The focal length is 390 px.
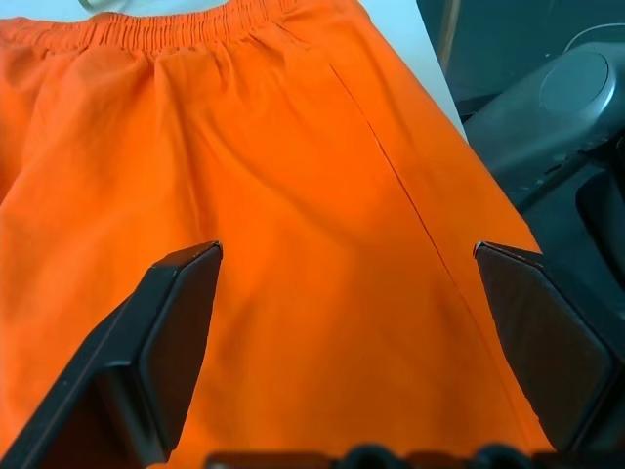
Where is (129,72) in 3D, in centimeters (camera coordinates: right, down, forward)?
(-10.1, -9.1, 21.5)

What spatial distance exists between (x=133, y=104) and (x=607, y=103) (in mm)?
333

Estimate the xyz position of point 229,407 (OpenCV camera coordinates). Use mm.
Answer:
(-29, 63, 138)

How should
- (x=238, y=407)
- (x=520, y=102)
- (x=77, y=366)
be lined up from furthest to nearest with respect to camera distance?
1. (x=520, y=102)
2. (x=238, y=407)
3. (x=77, y=366)

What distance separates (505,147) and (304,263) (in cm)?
29.3

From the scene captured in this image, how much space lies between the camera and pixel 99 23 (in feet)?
0.787

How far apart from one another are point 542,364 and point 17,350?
16.9 cm

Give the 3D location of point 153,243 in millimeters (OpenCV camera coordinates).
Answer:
(-64, 4, 158)

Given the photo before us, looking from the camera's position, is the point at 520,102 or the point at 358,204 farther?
the point at 520,102

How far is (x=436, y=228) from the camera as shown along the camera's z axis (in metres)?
0.155

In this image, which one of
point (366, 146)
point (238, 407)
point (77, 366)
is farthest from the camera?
point (366, 146)

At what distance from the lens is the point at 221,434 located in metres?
0.134

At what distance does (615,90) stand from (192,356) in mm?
354

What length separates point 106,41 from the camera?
0.235 m

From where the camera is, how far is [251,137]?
0.628ft

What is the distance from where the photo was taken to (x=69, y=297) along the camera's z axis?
0.495ft

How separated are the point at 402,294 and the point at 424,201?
41 millimetres

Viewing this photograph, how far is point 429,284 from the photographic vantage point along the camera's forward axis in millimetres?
148

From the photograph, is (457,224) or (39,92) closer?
(457,224)

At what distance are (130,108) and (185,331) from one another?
16.6 cm

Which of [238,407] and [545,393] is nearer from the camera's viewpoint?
[545,393]

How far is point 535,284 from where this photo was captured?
76mm

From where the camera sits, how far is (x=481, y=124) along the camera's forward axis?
0.389 m
